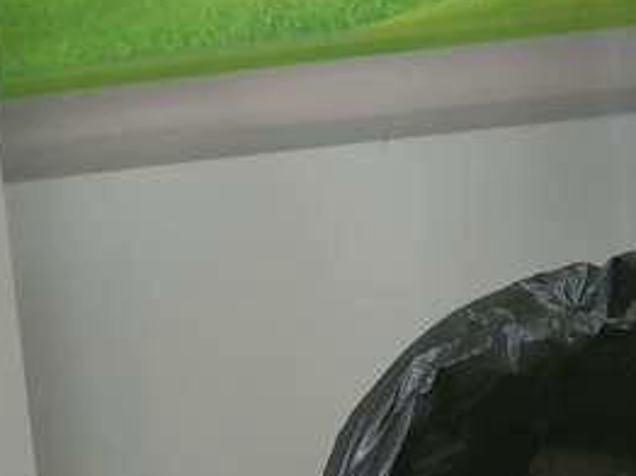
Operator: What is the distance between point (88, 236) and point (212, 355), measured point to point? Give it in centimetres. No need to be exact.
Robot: About 18 cm apart.
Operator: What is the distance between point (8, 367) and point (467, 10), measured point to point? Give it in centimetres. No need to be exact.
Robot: About 58 cm apart.
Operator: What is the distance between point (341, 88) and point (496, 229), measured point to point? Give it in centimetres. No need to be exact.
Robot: About 21 cm apart.
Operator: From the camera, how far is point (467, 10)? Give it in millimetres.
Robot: Depth: 1012 mm.
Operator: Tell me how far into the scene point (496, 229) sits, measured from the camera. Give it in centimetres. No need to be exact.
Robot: About 100 cm from the camera.
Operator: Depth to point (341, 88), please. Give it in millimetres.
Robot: Approximately 1009 mm.
